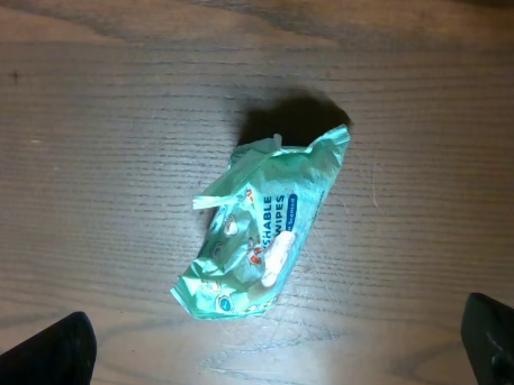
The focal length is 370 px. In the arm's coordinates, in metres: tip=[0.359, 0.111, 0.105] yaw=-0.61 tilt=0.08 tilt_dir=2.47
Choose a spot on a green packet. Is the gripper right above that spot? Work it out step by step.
Green packet: pixel (271, 190)
Spot straight below the gripper: (280, 214)
Error right in the image ≈ -0.004 m
Error up in the image ≈ 0.011 m
Image right, in the arm's axes = (cos(yaw), sin(yaw)) = (cos(-0.61), sin(-0.61)) = (0.820, -0.573)
Image up, in the arm's axes = (-sin(yaw), cos(yaw)) = (0.573, 0.820)
Move = error right × image right + error up × image up = -0.004 × (0.820, -0.573) + 0.011 × (0.573, 0.820) = (0.003, 0.011) m
New position = tip + move = (0.359, 0.111) + (0.003, 0.011) = (0.362, 0.122) m
Length of the move = √(0.003² + 0.011²) = 0.011 m
Lined up (within 0.02 m)? 0.011 < 0.02, so yes
